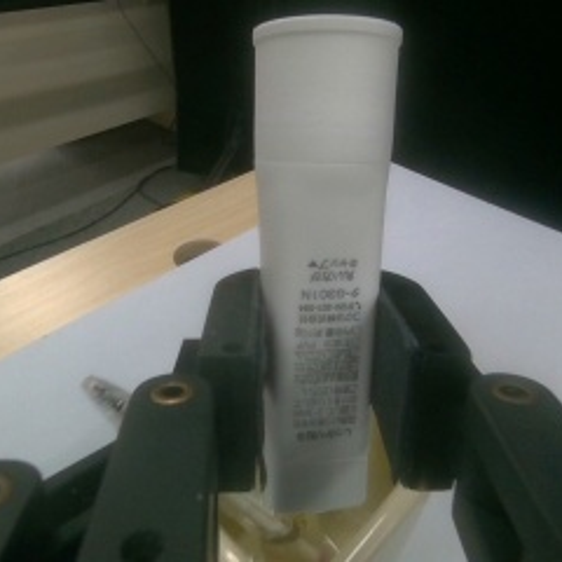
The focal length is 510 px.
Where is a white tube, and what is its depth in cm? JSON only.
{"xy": [324, 55], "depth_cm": 7.8}
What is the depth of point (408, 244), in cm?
43.8
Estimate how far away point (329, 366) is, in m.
0.094
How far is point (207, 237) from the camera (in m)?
0.470
